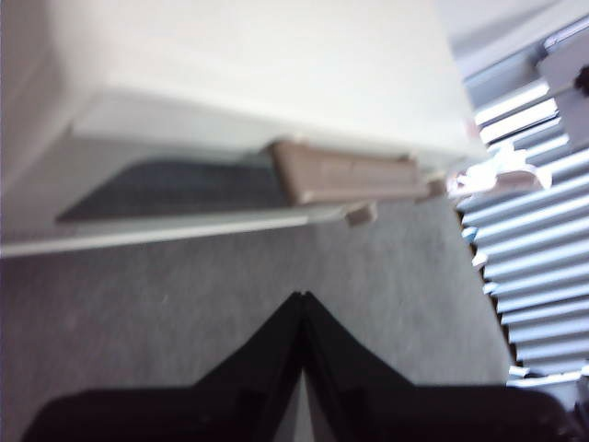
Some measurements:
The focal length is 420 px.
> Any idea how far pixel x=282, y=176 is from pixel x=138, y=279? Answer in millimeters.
189
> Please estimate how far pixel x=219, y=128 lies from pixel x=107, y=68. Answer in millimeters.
45
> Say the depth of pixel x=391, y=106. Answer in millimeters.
224
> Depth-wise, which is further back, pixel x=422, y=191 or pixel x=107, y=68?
pixel x=422, y=191
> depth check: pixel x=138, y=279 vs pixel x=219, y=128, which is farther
pixel x=138, y=279
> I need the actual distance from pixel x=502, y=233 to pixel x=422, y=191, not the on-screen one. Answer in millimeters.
3178
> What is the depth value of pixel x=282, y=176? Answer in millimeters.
163
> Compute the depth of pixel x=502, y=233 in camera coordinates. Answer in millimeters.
3102
